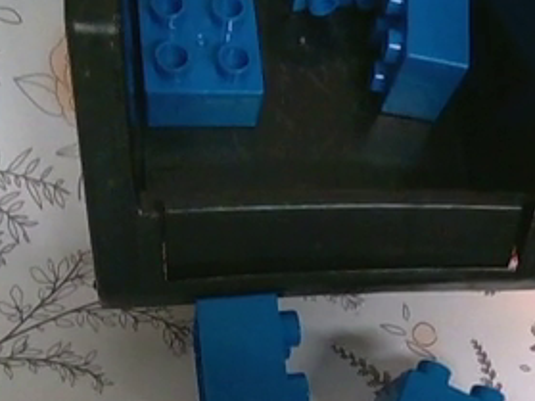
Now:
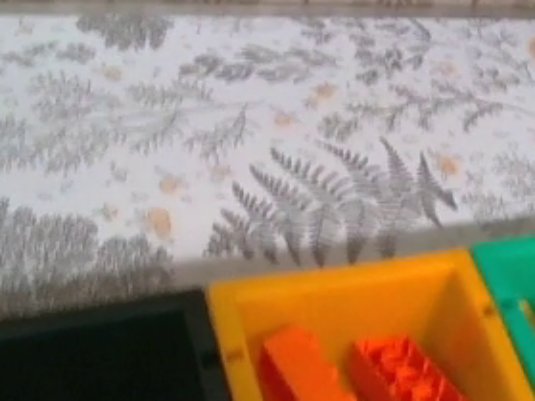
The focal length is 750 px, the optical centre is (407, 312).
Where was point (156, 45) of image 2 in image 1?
out of view
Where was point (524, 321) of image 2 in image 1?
out of view
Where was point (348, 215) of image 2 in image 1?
out of view
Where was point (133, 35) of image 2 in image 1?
out of view
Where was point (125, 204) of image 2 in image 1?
out of view
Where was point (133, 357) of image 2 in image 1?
out of view
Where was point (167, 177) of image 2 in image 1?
out of view
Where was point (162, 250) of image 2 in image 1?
out of view
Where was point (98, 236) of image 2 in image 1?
out of view
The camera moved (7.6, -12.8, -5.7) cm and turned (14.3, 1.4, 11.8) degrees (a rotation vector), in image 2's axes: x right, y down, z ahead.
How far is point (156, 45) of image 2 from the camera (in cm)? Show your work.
Same point in image 1: out of view, so can't triangulate
Depth ≈ 48.4 cm
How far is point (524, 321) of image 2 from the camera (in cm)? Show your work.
Same point in image 1: out of view, so can't triangulate
Depth ≈ 33.0 cm
